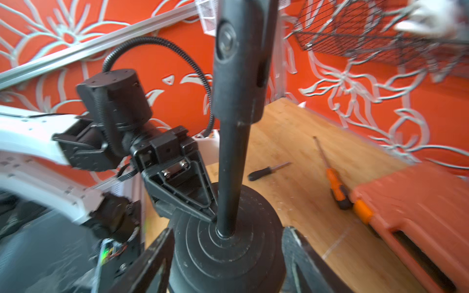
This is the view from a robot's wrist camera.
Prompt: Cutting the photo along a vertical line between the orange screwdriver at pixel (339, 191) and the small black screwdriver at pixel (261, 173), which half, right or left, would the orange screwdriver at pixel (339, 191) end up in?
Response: Right

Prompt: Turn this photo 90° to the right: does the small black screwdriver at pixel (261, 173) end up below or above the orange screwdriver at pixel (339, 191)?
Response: Above

